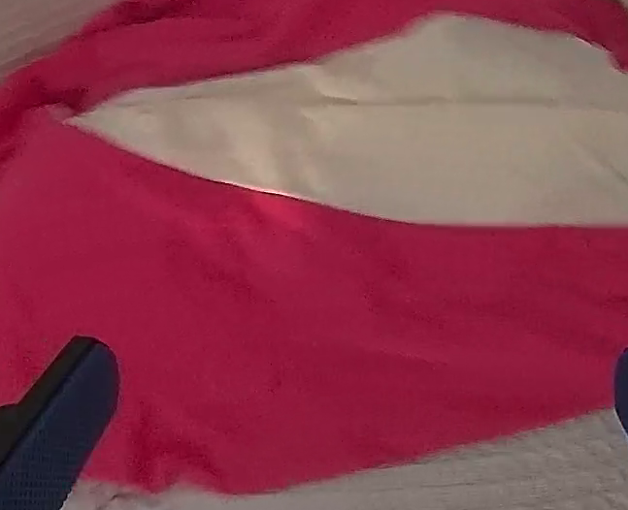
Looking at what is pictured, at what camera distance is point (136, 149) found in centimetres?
26.4

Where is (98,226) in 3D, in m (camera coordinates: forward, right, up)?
(0.264, -0.099, 0.011)

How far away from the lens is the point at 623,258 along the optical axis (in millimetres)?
215

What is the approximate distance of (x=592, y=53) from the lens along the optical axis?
23.2cm

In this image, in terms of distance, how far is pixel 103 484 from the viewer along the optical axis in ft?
0.891

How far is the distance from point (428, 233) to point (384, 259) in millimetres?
20

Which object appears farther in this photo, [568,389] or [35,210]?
[35,210]

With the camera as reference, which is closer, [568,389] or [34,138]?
[568,389]

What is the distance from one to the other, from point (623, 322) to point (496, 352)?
0.052 m

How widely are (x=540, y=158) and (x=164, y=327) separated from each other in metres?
0.175

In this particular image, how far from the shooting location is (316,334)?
0.813 ft

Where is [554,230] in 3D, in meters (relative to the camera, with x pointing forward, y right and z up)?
(0.226, 0.095, 0.008)

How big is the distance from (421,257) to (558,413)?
83mm

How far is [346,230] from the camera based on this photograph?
0.243 m

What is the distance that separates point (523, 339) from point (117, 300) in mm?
174

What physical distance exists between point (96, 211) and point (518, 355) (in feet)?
0.634

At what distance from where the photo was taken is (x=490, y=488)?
213 millimetres

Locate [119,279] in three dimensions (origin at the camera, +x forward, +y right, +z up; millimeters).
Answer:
(262, -88, -13)

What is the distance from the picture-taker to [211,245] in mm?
254

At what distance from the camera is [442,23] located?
24.2cm
